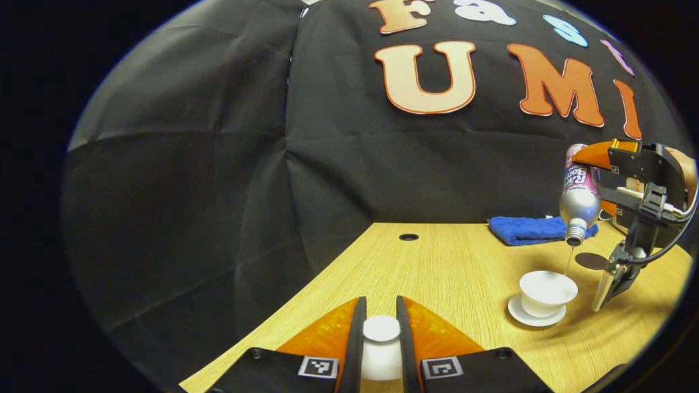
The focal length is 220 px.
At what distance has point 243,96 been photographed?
0.48m

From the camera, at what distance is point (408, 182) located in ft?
2.17

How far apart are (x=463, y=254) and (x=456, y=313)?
239 millimetres

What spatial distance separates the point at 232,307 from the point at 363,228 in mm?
521

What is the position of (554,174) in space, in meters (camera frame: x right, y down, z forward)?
(0.652, -0.105, 0.454)

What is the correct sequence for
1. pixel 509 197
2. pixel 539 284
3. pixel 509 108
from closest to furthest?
1. pixel 539 284
2. pixel 509 108
3. pixel 509 197

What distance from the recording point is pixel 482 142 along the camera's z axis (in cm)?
54.1

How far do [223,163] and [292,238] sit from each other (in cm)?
38.3

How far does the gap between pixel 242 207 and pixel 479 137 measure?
2.330 feet

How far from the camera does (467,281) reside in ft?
1.03

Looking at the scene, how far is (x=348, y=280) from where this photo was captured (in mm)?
376

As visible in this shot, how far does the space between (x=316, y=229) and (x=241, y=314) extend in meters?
0.42

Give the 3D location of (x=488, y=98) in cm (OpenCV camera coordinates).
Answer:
(40.7, -35.7, 49.2)

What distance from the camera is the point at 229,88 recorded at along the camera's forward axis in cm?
43.2

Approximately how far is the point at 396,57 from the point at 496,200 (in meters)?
0.63

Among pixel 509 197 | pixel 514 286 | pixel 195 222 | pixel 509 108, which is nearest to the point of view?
pixel 514 286

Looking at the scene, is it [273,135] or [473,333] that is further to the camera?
[273,135]

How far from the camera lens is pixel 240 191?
510 mm

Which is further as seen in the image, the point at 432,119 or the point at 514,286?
the point at 432,119

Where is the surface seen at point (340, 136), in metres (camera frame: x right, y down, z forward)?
(-0.033, -0.223, 0.684)

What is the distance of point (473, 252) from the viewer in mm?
431

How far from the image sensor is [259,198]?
1.894ft
